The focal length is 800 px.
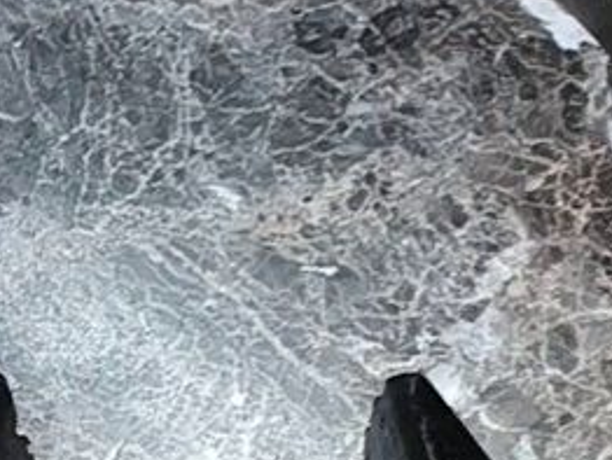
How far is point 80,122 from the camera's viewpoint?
0.209 metres

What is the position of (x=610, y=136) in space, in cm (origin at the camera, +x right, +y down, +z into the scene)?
(6.7, -1.9, 16.5)

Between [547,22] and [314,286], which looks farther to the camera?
[314,286]

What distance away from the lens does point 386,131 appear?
0.596ft

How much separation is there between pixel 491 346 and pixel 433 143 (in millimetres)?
47

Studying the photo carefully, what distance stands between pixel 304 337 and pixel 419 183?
45 millimetres

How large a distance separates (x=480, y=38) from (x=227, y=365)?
0.325 feet

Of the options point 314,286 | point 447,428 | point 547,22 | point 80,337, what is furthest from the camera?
point 80,337

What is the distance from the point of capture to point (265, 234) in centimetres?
19.3

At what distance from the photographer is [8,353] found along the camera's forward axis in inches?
8.70

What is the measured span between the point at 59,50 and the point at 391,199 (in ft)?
0.333

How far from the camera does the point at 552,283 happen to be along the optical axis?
0.171m

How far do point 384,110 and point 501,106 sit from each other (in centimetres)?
2.7

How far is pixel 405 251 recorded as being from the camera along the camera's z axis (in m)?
0.182

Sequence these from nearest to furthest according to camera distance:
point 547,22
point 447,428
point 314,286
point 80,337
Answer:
1. point 447,428
2. point 547,22
3. point 314,286
4. point 80,337

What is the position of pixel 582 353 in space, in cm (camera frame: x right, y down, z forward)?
(6.1, 2.8, 16.9)

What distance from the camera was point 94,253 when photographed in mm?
209

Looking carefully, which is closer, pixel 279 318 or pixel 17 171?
pixel 279 318

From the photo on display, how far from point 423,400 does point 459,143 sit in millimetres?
110

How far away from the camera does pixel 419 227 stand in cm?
18.0

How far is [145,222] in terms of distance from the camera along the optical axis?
20.3 cm

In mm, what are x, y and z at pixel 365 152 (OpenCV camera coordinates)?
(14, -18, 184)

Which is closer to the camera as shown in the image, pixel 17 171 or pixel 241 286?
pixel 241 286
